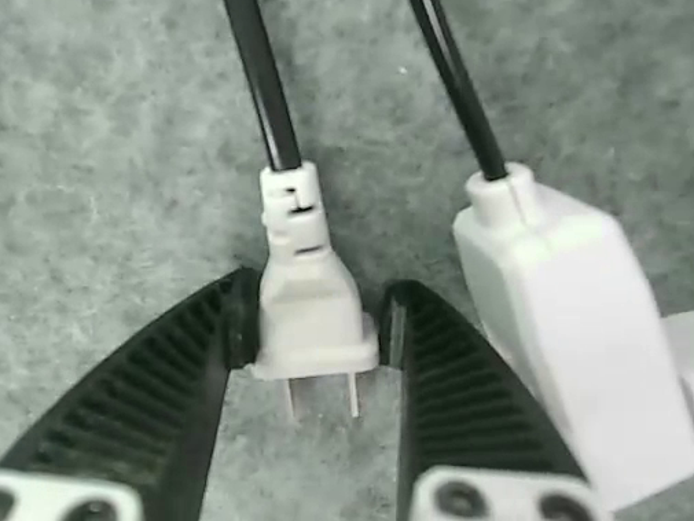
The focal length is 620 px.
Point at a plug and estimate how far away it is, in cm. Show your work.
Location: (316, 331)
Edge pixels: (315, 167), (315, 375)
Size in the image = 375 - 167 = 208 px
Physical size ≈ 3.9 cm
Distance = focal length * physical size / size in the image = 620 * 3.9 / 208 = 11.6 cm
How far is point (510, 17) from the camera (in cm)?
10.6
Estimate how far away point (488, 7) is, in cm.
10.6
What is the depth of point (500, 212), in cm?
9.8
